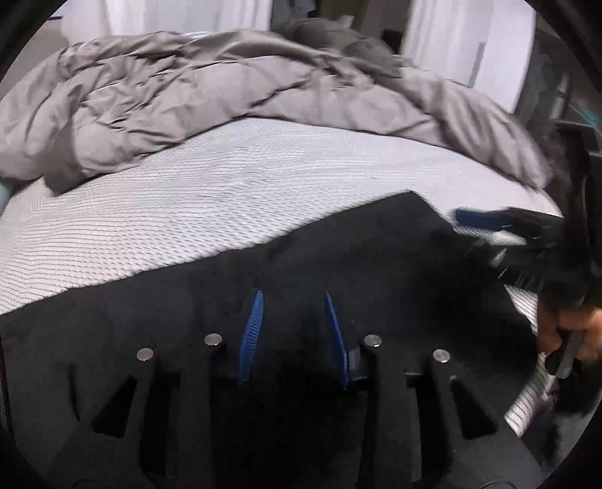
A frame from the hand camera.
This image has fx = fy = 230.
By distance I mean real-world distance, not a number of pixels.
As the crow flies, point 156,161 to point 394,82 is 0.664 m.
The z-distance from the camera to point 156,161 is 0.350 m.
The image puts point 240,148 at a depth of 0.406 m.
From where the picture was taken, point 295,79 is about 0.515 m away.
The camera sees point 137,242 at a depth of 0.222 m.
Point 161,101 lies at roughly 0.381 m from the camera.
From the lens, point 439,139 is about 0.573 m away.
